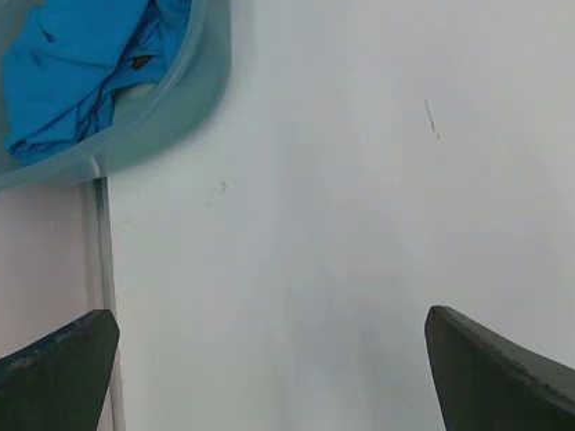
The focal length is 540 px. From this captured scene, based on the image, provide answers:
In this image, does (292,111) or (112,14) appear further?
(112,14)

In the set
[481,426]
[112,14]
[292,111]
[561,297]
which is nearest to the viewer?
[481,426]

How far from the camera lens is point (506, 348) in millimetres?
110

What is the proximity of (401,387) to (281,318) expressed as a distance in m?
0.080

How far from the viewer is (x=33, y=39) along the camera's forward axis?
43.5 cm

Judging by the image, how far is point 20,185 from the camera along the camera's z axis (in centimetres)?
35.3

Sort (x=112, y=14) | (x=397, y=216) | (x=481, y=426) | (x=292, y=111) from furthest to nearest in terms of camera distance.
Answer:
(x=112, y=14), (x=292, y=111), (x=397, y=216), (x=481, y=426)

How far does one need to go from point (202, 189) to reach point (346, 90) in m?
0.115

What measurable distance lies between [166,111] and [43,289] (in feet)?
0.671

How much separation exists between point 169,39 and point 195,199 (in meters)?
0.122

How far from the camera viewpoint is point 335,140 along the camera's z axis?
327 millimetres

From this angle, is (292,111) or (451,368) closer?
(451,368)

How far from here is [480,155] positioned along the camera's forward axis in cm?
28.3

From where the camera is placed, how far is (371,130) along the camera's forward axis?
31.7cm

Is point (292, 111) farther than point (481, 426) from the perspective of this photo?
Yes

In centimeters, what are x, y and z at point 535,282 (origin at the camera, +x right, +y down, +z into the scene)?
(11.7, 3.2, 25.4)

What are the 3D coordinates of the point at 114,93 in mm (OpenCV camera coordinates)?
(-136, -96, 428)

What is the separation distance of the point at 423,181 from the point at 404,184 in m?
0.011

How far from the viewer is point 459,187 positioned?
0.283 m

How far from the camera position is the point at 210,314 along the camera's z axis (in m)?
0.339

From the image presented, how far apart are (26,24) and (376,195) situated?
1.146 feet

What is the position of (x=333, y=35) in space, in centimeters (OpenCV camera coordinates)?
(2.9, -11.2, 34.7)

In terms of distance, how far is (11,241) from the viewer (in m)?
0.430
